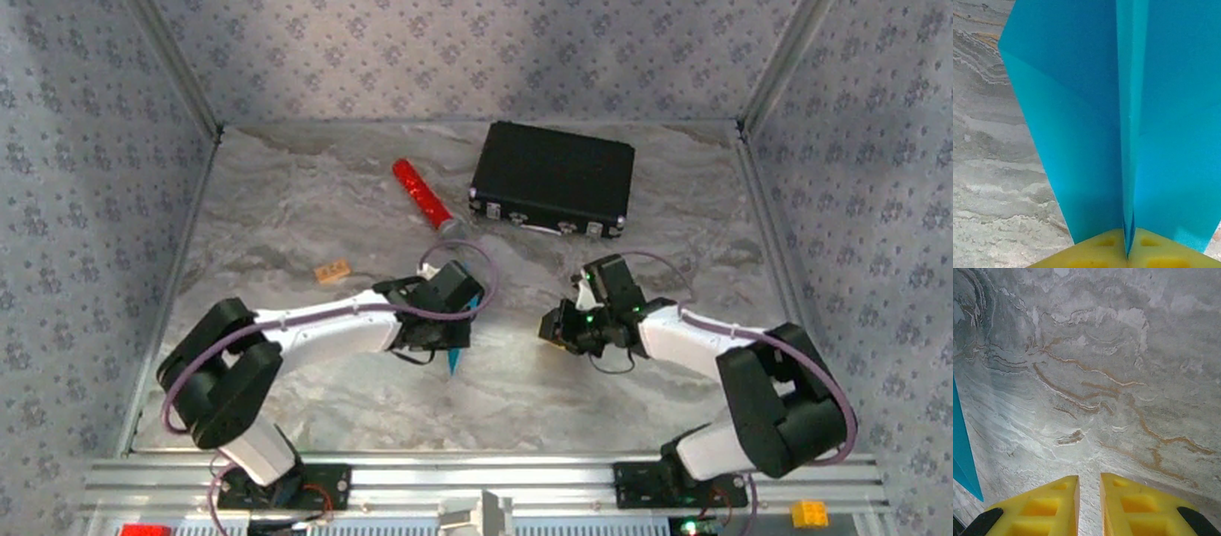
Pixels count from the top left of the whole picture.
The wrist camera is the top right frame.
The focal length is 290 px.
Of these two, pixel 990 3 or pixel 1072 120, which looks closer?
pixel 1072 120

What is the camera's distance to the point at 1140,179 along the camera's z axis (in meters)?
0.075

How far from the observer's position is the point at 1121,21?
0.063m

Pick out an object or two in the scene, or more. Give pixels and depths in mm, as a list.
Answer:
- paper plane (1176, 107): 66 mm

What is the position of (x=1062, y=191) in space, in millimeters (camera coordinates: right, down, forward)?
(-7, 16, 82)

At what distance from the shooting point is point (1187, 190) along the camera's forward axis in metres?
0.077

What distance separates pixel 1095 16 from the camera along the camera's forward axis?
2.56 inches

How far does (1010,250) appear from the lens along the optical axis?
0.122 meters

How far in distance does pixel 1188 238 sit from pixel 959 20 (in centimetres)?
11.3

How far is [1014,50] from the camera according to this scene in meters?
0.070

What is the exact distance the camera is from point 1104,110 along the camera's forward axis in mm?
67

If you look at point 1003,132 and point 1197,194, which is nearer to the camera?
point 1197,194

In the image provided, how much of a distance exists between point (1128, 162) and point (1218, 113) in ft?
0.080

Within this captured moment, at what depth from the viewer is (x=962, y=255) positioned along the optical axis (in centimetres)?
12.1

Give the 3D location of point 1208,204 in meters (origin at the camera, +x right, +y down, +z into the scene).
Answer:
(0.036, 0.021, 0.081)

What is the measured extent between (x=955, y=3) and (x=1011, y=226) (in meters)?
0.089

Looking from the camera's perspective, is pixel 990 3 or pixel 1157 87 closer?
pixel 1157 87
